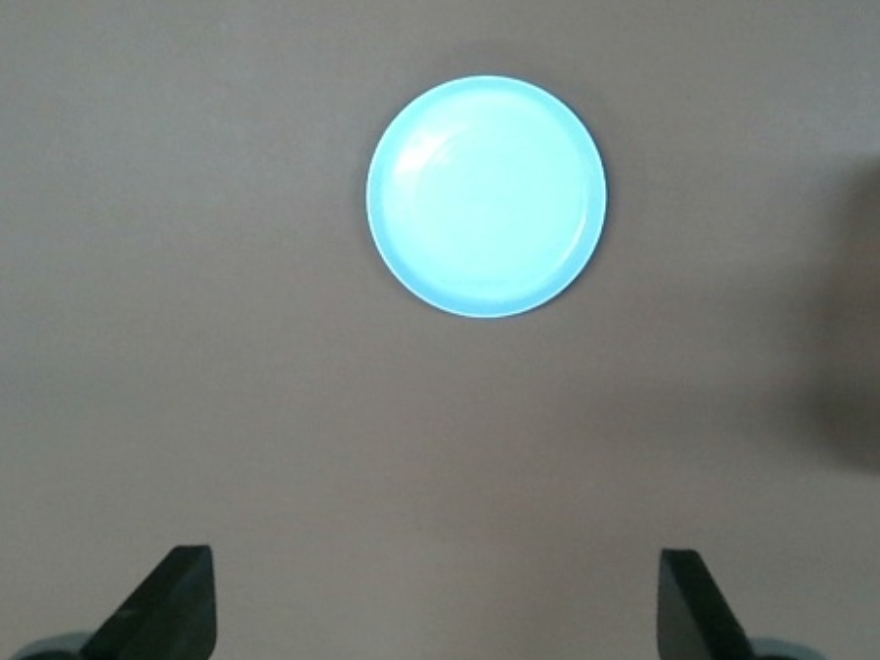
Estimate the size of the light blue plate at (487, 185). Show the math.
Actual size ≈ 18.5 cm
Opposite edges: (485, 76), (485, 316)
Size in pixels = 316 - 76 = 240 px
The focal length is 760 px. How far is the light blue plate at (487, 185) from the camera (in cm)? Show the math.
Distance = focal length · actual size / size in pixels = 760 · 18.5 / 240 = 58.6 cm
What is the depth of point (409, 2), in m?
0.584
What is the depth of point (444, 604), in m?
0.651
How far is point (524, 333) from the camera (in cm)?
61.5
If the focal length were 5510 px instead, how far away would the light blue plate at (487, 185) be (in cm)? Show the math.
Distance = focal length · actual size / size in pixels = 5510 · 18.5 / 240 = 424.7 cm
